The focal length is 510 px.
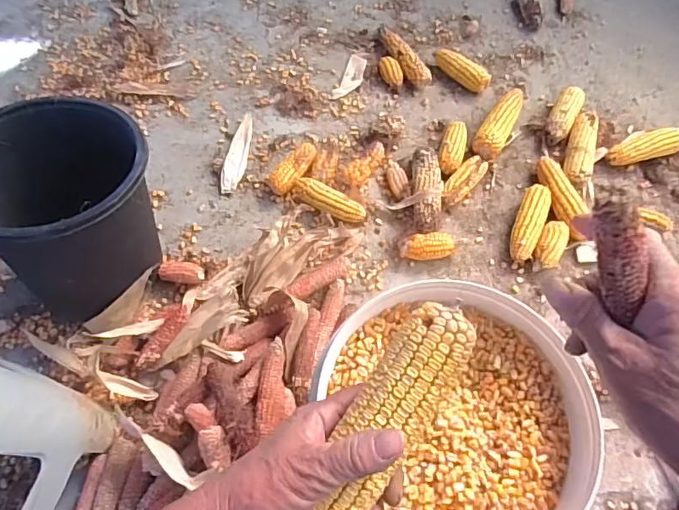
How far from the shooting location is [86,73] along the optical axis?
1048 mm

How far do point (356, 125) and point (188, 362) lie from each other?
1.792ft

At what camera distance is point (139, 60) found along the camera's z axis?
1065 mm

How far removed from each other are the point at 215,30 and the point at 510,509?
1.077 metres

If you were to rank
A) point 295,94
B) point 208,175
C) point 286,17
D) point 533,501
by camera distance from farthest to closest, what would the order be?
point 286,17
point 295,94
point 208,175
point 533,501

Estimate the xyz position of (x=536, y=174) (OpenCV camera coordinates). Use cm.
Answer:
(36.2, -14.8, 92.7)

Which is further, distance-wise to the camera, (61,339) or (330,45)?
(330,45)

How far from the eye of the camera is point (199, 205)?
2.905 ft

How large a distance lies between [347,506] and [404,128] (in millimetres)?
778

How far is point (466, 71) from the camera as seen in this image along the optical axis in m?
1.013

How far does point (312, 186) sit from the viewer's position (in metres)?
0.859

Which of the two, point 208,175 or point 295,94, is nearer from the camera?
point 208,175

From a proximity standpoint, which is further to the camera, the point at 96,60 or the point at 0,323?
the point at 96,60

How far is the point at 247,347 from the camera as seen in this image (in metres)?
0.725

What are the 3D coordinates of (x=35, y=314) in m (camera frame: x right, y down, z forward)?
(-0.471, 0.091, 0.782)

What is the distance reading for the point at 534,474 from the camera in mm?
482

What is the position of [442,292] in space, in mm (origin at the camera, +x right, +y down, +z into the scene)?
(119, 42, 584)

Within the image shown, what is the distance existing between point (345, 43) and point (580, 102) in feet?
1.652

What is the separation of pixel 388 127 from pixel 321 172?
164 millimetres

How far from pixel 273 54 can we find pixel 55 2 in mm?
571

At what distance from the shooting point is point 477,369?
54.3cm

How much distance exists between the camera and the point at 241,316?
69.4cm

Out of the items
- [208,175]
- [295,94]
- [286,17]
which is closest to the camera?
[208,175]
